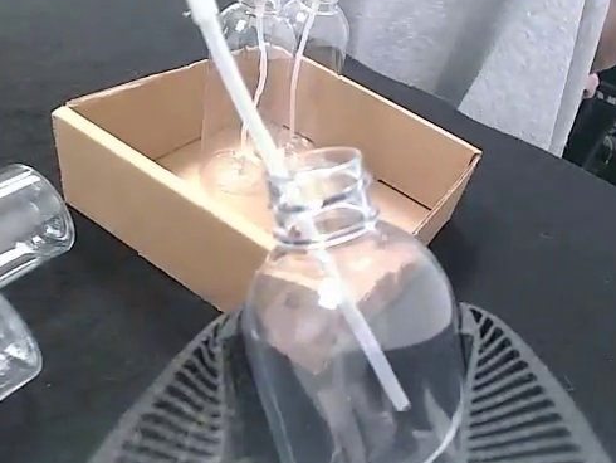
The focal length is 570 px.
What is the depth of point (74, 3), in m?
0.40
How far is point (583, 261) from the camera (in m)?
0.33
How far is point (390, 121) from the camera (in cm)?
32.3
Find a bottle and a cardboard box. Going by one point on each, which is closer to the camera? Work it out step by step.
Bottle: pixel (367, 462), depth ≈ 11.1 cm
Cardboard box: pixel (420, 174), depth ≈ 32.7 cm
Depths: 11.1 < 32.7
Answer: bottle
